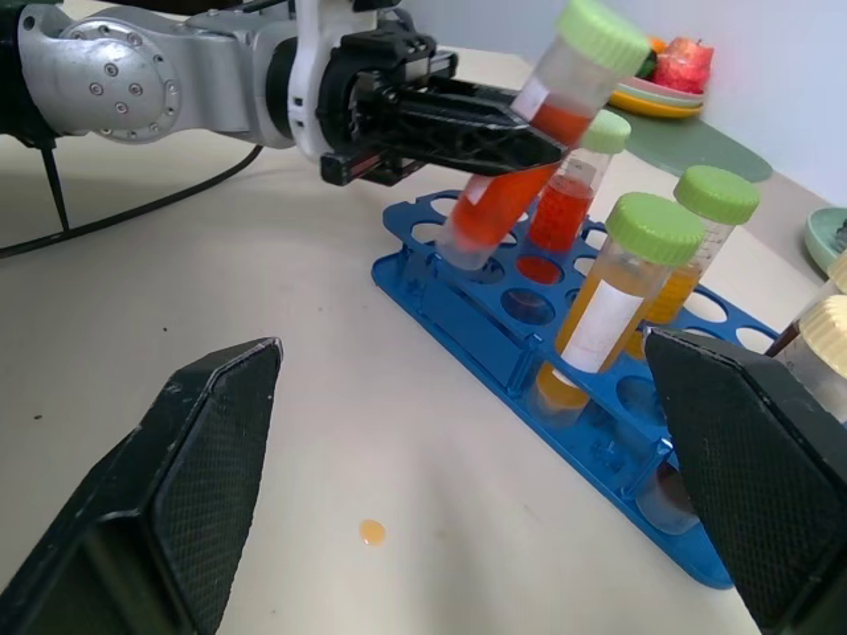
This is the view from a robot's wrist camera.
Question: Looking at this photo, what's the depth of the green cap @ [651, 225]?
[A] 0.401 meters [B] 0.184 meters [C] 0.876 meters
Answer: [B]

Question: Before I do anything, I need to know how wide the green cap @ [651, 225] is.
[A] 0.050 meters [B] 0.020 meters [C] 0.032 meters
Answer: [C]

